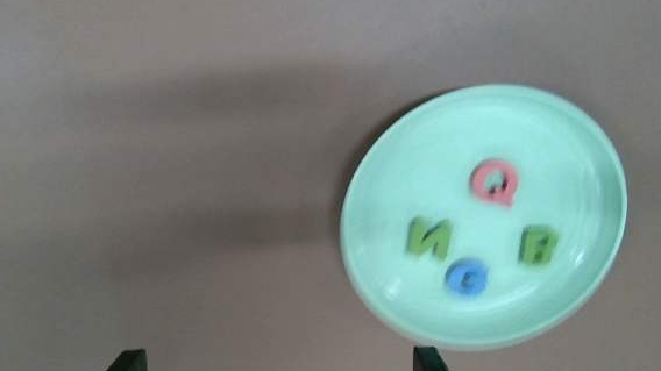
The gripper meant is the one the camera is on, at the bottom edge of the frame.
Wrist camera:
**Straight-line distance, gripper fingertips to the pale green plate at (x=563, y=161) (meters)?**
approx. 0.267 m

